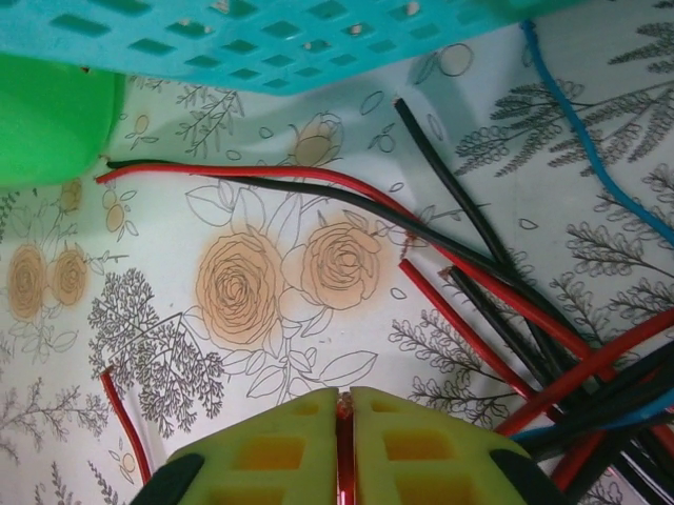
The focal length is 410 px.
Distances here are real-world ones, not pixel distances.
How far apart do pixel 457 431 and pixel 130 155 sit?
171 mm

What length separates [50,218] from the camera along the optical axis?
8.11 inches

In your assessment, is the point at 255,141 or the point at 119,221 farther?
the point at 119,221

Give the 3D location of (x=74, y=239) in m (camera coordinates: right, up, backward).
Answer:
(-0.127, 0.006, -0.194)

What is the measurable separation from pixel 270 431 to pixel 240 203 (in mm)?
90

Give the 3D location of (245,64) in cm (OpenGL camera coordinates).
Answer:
(-2.3, 4.6, -10.1)

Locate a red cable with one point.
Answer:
(344, 463)

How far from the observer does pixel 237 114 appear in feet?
0.48

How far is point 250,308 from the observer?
0.14m

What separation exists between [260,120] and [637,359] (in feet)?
0.41

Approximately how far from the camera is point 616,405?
75mm

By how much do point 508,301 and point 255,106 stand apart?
105 millimetres

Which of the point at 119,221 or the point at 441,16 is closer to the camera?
the point at 441,16

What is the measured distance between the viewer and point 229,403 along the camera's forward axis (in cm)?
14.1

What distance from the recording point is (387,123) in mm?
119

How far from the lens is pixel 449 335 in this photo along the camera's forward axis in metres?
0.11

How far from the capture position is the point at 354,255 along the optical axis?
0.12 m
